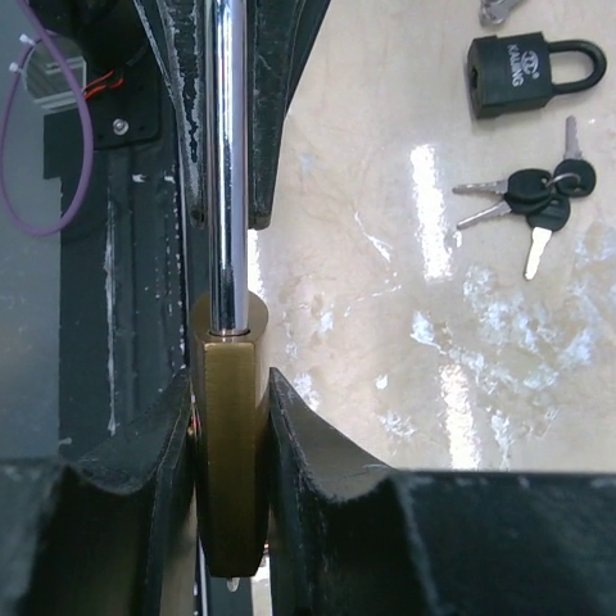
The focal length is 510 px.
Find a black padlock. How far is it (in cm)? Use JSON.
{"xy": [507, 69], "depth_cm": 35.2}
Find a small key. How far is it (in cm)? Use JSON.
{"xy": [544, 223], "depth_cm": 34.9}
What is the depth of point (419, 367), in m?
0.359
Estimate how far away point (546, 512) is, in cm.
3.2
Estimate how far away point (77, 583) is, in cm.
4.4
